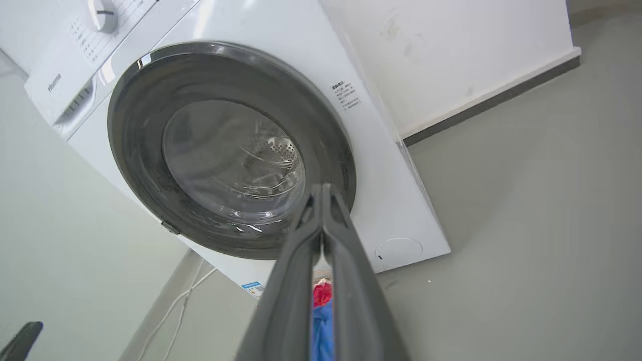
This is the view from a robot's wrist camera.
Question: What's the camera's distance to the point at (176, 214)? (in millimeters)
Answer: 582

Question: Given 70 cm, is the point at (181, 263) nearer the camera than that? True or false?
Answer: false

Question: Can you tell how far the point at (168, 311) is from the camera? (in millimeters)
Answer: 1220

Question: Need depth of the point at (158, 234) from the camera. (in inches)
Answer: 51.7

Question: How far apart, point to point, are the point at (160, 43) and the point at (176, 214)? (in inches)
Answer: 14.5

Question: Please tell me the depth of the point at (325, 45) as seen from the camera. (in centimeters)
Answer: 36.8

